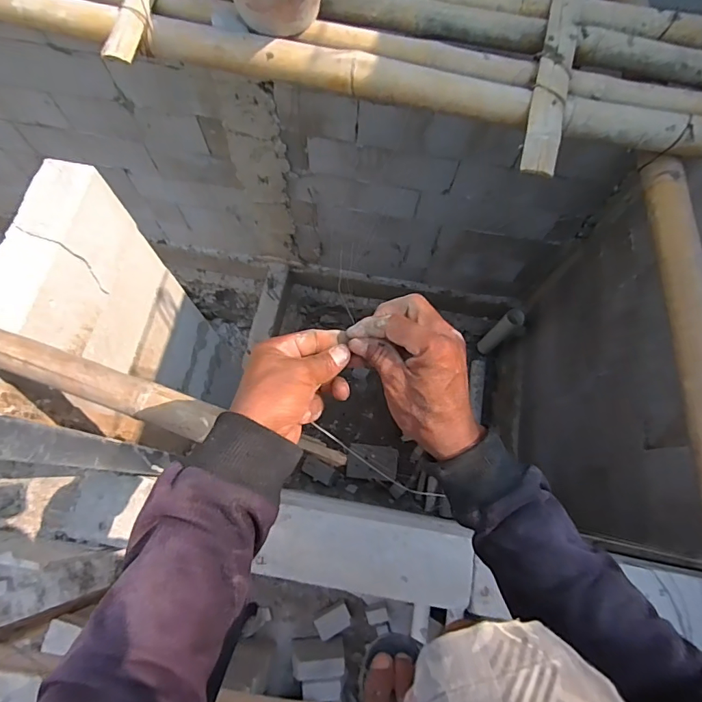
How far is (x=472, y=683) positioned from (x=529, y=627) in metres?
0.04

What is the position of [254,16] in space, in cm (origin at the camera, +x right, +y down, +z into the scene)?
(-18.0, -62.7, 80.0)

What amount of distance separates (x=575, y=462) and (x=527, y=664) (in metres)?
1.85

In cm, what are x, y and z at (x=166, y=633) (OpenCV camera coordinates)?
(-10.0, 15.2, 24.1)

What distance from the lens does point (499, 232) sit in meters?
2.12

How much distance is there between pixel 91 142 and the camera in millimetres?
2040

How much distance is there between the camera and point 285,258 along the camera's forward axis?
2607 mm

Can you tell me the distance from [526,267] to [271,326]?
1.46m

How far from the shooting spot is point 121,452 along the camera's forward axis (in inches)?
22.71

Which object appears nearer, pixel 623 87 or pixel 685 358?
pixel 685 358

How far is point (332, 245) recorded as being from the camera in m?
2.43

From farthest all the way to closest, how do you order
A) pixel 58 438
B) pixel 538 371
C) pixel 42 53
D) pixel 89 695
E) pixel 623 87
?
pixel 538 371 → pixel 42 53 → pixel 623 87 → pixel 58 438 → pixel 89 695

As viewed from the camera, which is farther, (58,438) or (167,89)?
(167,89)

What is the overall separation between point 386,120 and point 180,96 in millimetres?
799

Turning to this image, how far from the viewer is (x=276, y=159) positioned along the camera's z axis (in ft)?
6.09

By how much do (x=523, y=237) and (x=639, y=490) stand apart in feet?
4.11

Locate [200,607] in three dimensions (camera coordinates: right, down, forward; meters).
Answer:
(-0.086, 0.146, 0.255)

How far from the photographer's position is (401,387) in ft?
1.10

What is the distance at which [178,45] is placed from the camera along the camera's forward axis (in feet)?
2.70

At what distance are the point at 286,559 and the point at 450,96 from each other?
832 millimetres

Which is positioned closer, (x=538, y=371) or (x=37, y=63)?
(x=37, y=63)

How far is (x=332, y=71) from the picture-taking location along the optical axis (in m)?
0.81

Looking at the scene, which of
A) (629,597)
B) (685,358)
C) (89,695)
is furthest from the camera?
(685,358)
